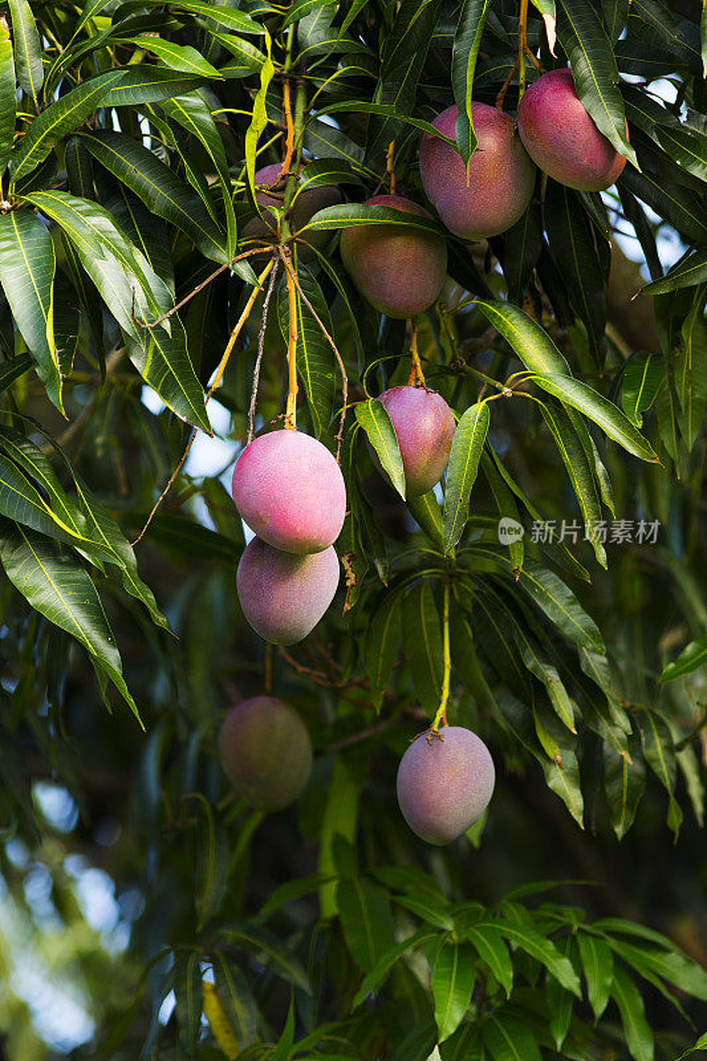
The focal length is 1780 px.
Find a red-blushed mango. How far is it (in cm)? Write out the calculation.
Pixel: (486, 174)
Edge pixels: (471, 105), (487, 235)
Apparent span = √((487 − 471)² + (235 − 105)²) = 131 px
Actual span ≈ 10.1 cm
Depth = focal length × actual span ÷ apparent span = 1780 × 10.1 ÷ 131 = 137.2 cm
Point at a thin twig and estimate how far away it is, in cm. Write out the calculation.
Pixel: (330, 344)
Edge pixels: (280, 248), (338, 458)
Apparent span = √((338 − 280)² + (458 − 248)²) = 218 px
Actual span ≈ 15.8 cm
Depth = focal length × actual span ÷ apparent span = 1780 × 15.8 ÷ 218 = 129.0 cm
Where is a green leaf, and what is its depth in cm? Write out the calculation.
Pixel: (130, 300)
Edge pixels: (59, 191), (210, 433)
Apparent span = √((210 − 59)² + (433 − 191)²) = 285 px
Actual span ≈ 20.0 cm
Depth = focal length × actual span ÷ apparent span = 1780 × 20.0 ÷ 285 = 124.9 cm
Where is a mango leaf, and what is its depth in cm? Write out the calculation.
Pixel: (312, 348)
Edge pixels: (300, 265), (325, 431)
Apparent span = √((325 − 300)² + (431 − 265)²) = 168 px
Actual span ≈ 12.9 cm
Depth = focal length × actual span ÷ apparent span = 1780 × 12.9 ÷ 168 = 136.7 cm
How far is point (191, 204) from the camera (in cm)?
133.2
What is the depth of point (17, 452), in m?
1.325
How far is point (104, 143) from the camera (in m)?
1.344
